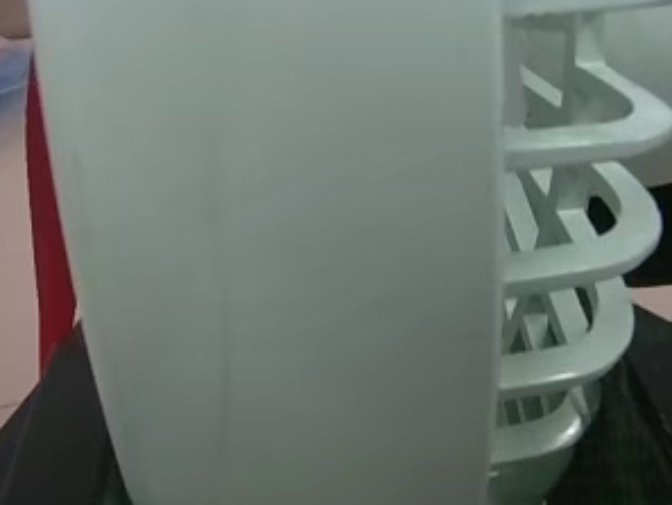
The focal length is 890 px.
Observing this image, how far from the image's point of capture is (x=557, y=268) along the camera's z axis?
6.5 cm

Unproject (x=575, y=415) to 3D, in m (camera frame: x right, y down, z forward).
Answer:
(0.020, 0.013, 0.073)

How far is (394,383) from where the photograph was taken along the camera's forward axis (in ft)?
0.191

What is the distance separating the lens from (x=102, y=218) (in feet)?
0.179

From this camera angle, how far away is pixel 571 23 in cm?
7.3

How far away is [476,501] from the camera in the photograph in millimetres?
64

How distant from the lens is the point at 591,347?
70mm

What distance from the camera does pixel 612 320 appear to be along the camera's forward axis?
7.2cm

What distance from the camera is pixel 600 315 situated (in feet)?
0.237

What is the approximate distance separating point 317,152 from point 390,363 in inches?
0.56

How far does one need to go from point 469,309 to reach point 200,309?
0.056ft

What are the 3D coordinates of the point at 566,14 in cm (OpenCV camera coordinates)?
(1.7, -1.8, 6.8)

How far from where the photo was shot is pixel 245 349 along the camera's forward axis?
0.056m

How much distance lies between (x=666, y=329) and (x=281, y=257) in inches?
1.53

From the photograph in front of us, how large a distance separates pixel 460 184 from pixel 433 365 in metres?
0.012

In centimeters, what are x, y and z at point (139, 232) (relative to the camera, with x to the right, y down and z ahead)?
(-1.2, -0.1, 5.5)
